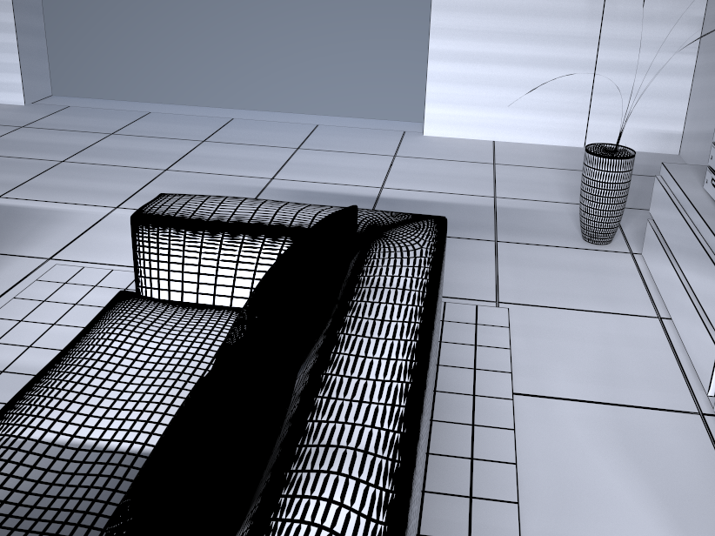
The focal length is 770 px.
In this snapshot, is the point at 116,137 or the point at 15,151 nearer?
the point at 15,151

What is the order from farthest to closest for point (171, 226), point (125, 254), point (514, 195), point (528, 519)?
point (514, 195) > point (125, 254) > point (171, 226) > point (528, 519)

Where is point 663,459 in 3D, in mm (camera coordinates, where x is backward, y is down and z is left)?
(-2119, 523, -837)

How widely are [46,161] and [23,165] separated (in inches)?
4.9

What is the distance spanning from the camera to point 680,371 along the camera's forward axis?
2.53 m

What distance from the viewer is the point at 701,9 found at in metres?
4.47

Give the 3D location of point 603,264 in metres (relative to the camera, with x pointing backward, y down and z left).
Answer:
(-3.27, -0.01, -1.06)

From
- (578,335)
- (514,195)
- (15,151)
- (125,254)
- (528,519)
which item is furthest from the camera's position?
(15,151)

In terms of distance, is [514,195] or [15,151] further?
[15,151]

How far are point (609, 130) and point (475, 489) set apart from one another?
137 inches

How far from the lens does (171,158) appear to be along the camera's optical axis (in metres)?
4.44

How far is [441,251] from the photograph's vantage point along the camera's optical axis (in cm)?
201

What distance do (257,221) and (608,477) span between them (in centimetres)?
116

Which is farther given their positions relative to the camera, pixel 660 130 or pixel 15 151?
pixel 660 130

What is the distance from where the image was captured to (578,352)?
2615mm

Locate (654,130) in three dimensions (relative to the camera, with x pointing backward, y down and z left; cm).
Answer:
(-483, -88, -192)

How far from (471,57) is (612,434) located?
3177 mm

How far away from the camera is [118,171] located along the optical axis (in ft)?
13.8

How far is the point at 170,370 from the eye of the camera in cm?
191

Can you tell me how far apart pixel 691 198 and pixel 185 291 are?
5.91 ft

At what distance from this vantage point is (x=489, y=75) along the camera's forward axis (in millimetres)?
4845

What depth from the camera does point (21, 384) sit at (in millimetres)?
2369

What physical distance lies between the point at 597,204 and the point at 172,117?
10.3 ft
